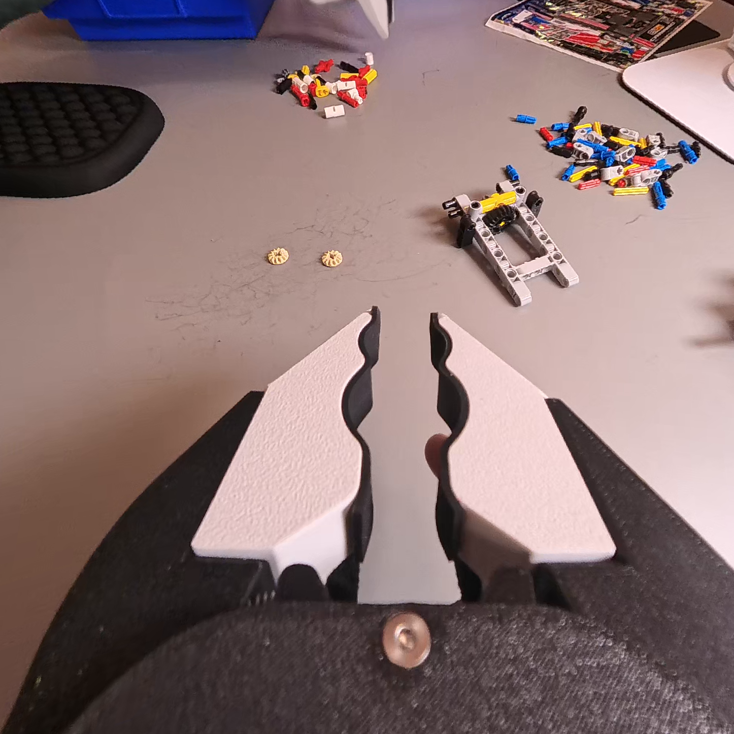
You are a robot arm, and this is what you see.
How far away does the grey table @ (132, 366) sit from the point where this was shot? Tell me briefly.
241 mm or so.
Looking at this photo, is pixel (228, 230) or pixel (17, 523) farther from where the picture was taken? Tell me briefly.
Pixel (228, 230), by depth.
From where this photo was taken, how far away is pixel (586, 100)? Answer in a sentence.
Pixel (586, 100) sits about 326 mm away.
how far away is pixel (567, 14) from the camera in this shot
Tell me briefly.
Roughly 406 mm from the viewpoint.
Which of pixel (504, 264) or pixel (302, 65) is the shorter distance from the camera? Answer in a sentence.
That's pixel (504, 264).
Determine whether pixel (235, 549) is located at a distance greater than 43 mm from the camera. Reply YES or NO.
YES
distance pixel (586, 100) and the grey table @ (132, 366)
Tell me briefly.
About 401 mm apart.
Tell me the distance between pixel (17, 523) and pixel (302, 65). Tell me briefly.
Around 420 mm, point to point.
